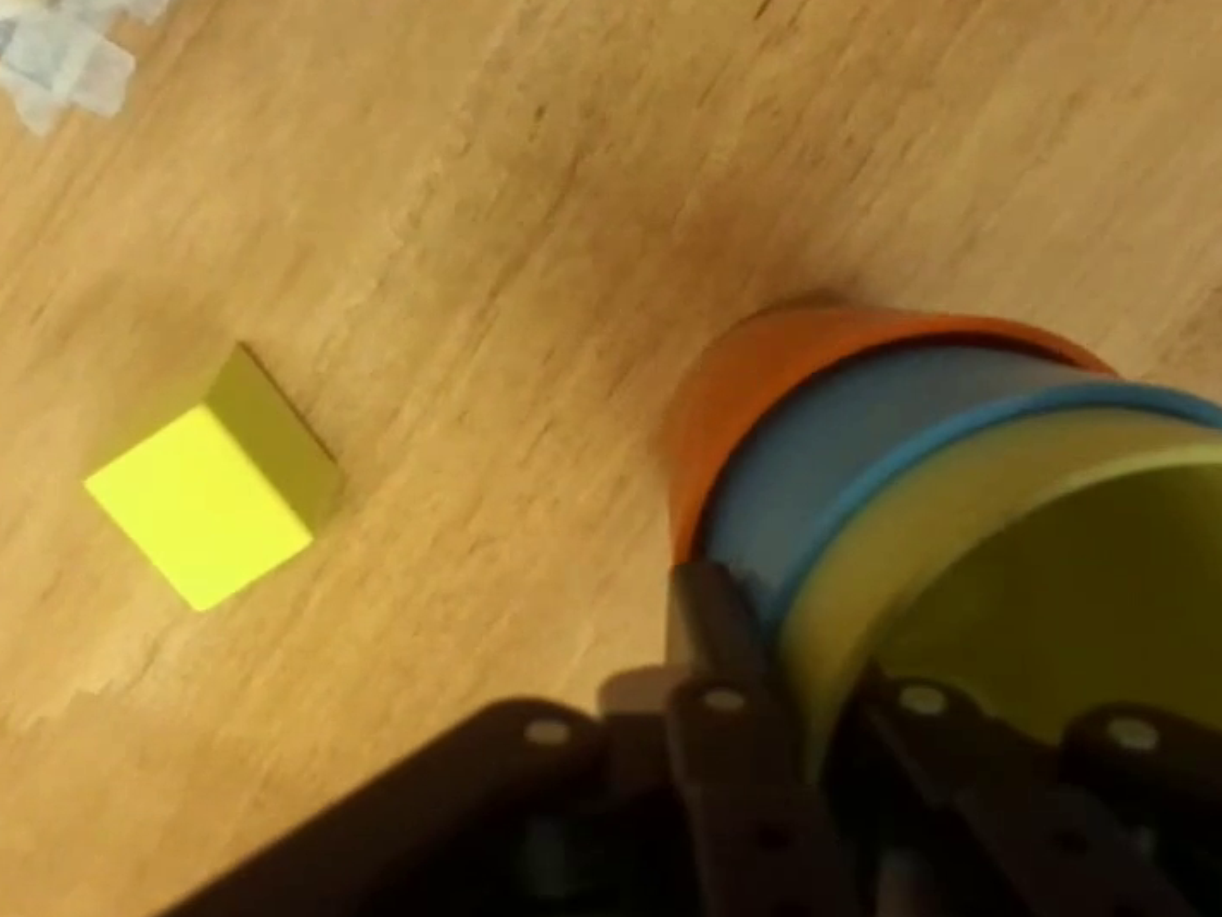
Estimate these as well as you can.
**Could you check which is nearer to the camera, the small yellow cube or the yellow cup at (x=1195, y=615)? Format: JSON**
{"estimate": "yellow cup"}

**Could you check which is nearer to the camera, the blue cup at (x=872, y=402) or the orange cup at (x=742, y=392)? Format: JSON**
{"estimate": "blue cup"}

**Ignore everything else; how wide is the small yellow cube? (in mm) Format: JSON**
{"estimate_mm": 41}

